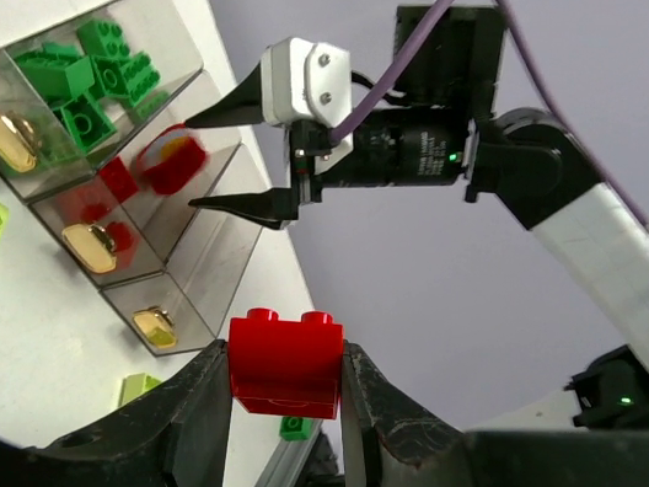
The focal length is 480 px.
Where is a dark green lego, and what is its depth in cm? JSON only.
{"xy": [295, 428], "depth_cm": 57.6}
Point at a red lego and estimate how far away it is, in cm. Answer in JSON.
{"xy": [284, 362], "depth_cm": 13.3}
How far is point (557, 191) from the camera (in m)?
0.324
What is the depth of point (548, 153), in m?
0.304
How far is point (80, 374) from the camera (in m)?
0.339
